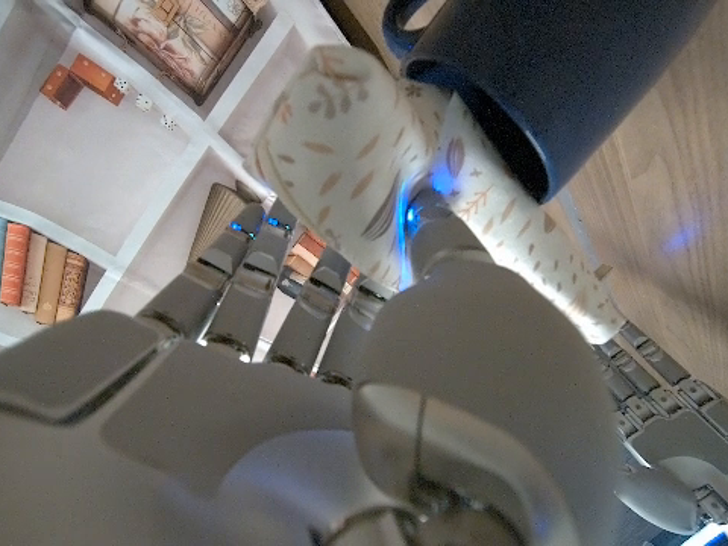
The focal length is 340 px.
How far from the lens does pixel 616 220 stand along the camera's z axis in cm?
34.0

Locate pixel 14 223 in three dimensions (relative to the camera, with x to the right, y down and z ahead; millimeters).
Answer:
(-400, -52, 358)

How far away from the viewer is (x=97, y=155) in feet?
1.201

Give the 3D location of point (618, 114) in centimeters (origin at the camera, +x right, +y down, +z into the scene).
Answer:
(8.8, -5.1, 12.6)

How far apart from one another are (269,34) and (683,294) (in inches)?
19.66

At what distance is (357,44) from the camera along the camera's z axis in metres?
0.421

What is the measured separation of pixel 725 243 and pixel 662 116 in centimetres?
11.3

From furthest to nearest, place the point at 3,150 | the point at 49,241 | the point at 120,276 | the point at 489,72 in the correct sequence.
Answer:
the point at 120,276
the point at 49,241
the point at 3,150
the point at 489,72

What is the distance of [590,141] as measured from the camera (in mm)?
126

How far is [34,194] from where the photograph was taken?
353mm

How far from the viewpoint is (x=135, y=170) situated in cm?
38.9

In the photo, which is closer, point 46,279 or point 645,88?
point 645,88

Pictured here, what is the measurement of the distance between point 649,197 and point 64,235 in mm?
593

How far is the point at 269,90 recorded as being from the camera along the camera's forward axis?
1.319 ft

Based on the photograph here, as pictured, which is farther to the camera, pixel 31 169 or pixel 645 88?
pixel 31 169

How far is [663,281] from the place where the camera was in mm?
364

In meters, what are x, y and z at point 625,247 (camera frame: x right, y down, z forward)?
(0.267, -0.023, 0.367)

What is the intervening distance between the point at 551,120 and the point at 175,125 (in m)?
0.409

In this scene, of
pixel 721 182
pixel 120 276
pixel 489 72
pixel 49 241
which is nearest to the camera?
pixel 489 72

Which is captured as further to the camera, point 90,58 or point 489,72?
point 90,58

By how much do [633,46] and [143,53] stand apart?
16.54 inches

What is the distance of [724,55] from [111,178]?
0.509 m

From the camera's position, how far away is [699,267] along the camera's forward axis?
0.994 feet
